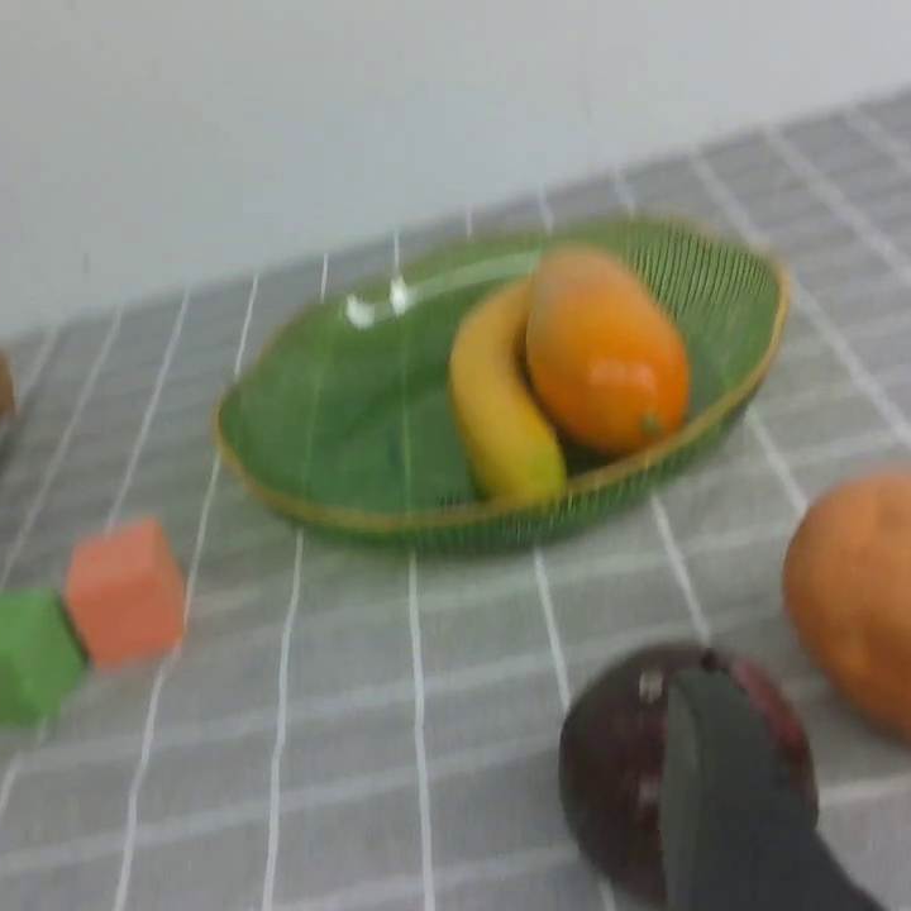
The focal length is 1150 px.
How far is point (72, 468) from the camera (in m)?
0.613
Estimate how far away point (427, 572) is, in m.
0.443
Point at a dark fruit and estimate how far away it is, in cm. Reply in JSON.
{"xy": [614, 729], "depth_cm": 28.6}
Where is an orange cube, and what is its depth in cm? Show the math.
Pixel: (125, 586)
Edge pixels: (104, 535), (146, 657)
Apparent size = sqrt((146 - 104)^2 + (657 - 535)^2) = 129 px
Real size ≈ 5.2 cm
Distance = focal length * real size / apparent size = 1150 * 5.2 / 129 = 46.4 cm
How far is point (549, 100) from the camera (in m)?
0.730
